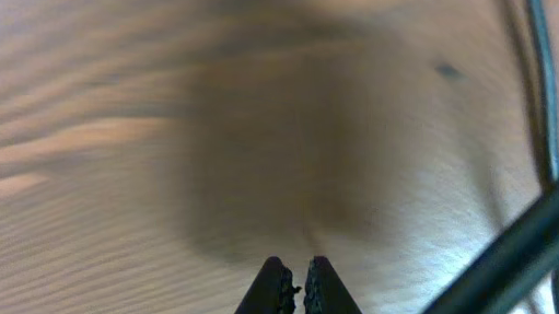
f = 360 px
does pixel (x=443, y=186) sit further than 2 inches away from the lens
Yes or no?

Yes

please estimate depth for pixel (x=41, y=232)

Approximately 6.1 inches

Is pixel (x=146, y=295) at a shallower depth than pixel (x=324, y=30)? Yes or no?

No

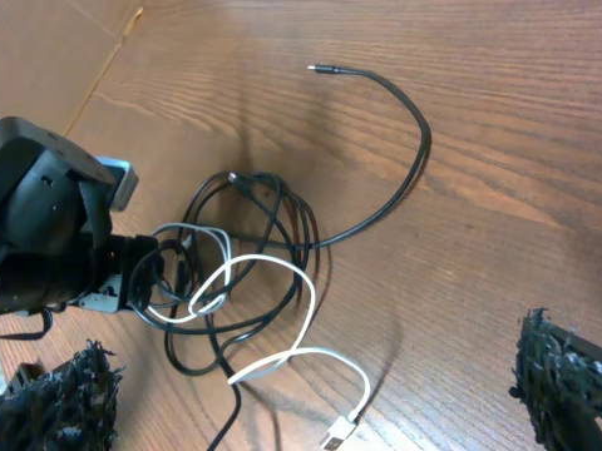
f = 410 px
does pixel (x=327, y=34) sit further than 10 inches away from the lens
Yes or no?

Yes

please estimate depth for pixel (x=77, y=327)

Approximately 20.6 inches

Is pixel (x=39, y=227) at a shallower depth than pixel (x=311, y=345)? Yes or no?

Yes

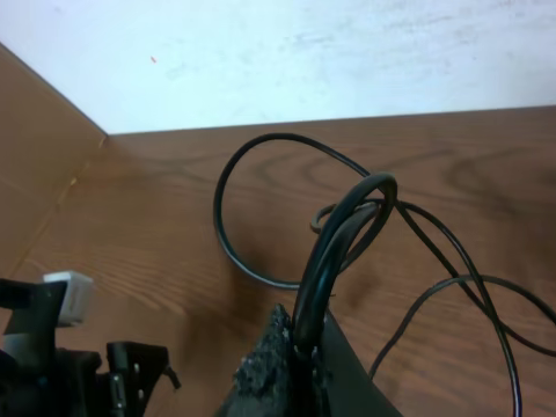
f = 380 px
does pixel (x=50, y=80) sit further than 20 inches away from the lens
Yes or no?

Yes

please estimate depth for pixel (x=532, y=263)

Approximately 13.9 inches

Is pixel (x=21, y=49) at a shallower depth than pixel (x=96, y=23)? Yes or no?

No

